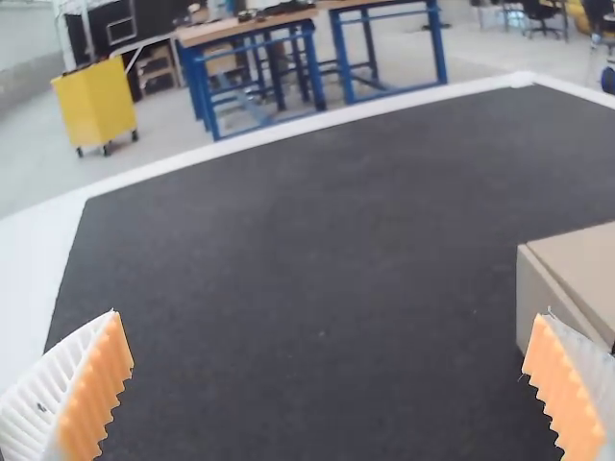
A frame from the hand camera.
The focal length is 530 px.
1. Tell me how far into the scene pixel (491, 413) sits, measured from the camera. Reply in plain English.
The distance from the camera to pixel (491, 413) is 33.2 cm.
2. Find the depth of pixel (287, 15). Reply in plain English.
The estimated depth of pixel (287, 15) from the camera is 296.8 cm.
3. Give me the range from the camera to pixel (578, 353). Reply in plain English.
The photo places pixel (578, 353) at a depth of 10.3 cm.
4. For this image, determine the depth of pixel (326, 60). Reply in plain English.
The camera is separated from pixel (326, 60) by 485.5 cm.
